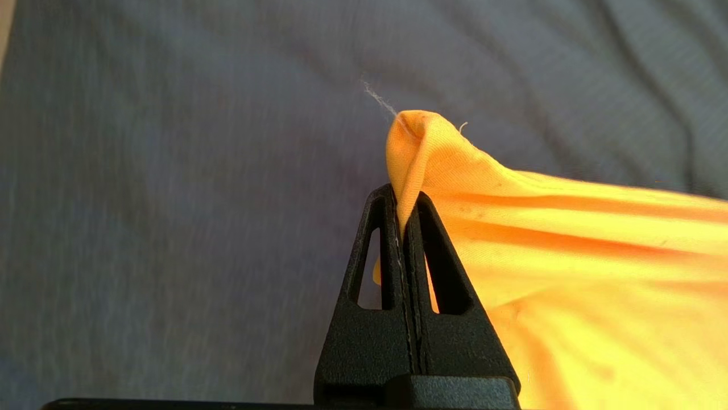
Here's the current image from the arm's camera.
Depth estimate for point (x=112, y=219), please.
roughly 12.8cm

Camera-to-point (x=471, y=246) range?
roughly 15.0cm

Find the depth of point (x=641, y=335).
roughly 19.1cm

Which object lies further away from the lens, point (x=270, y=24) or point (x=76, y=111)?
point (x=270, y=24)

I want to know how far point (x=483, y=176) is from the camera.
roughly 14.3cm

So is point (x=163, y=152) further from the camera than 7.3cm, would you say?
yep

